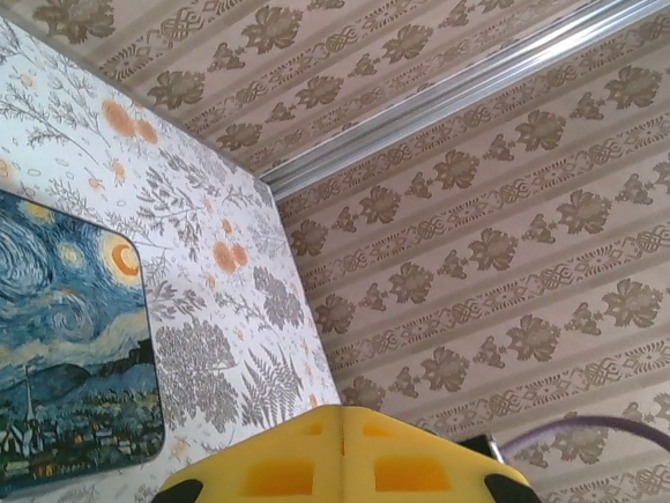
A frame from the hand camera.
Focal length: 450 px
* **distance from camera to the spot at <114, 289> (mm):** 243
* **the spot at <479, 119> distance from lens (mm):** 723
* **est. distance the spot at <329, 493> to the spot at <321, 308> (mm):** 702
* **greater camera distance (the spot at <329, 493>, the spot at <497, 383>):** spot at <497, 383>
